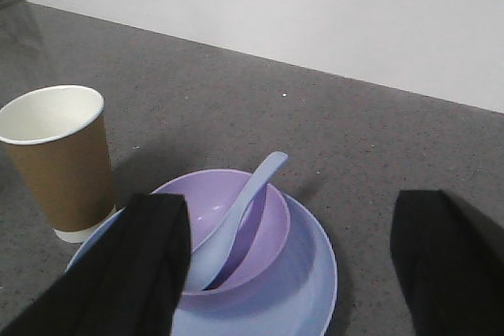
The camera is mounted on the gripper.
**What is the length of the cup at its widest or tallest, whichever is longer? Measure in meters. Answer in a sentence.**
I'd say 0.138 m.

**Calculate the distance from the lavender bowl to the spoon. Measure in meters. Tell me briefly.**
About 0.032 m apart.

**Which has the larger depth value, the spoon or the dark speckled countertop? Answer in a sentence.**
The more distant is the dark speckled countertop.

